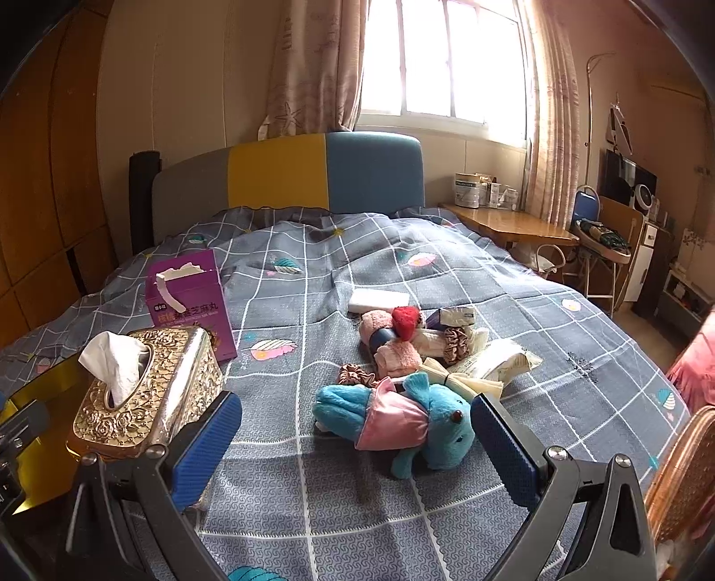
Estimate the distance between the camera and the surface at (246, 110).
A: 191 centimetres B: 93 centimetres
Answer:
B
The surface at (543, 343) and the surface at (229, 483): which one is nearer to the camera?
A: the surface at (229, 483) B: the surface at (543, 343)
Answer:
A
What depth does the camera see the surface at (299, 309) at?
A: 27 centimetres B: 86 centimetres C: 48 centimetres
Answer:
C
